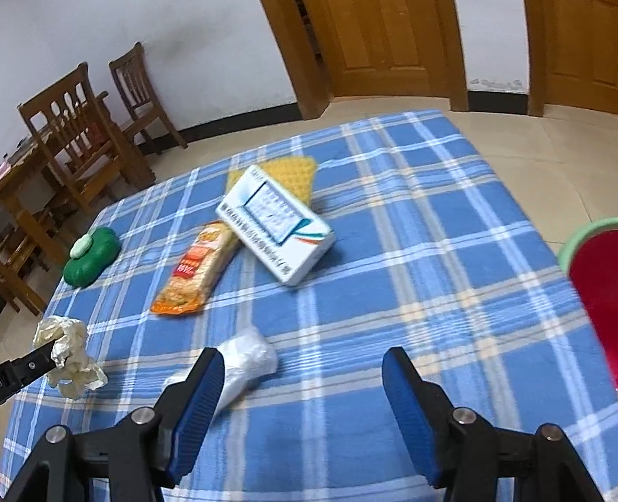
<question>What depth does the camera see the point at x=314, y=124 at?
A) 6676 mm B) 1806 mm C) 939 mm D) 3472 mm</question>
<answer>B</answer>
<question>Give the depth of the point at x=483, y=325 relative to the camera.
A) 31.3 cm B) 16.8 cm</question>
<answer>B</answer>
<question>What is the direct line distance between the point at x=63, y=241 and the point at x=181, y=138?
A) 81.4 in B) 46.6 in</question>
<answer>B</answer>
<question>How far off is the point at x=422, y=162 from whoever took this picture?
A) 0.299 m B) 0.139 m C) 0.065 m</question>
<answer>A</answer>
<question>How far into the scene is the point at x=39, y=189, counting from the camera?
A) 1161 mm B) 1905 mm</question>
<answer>B</answer>
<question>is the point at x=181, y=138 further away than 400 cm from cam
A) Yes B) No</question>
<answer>B</answer>
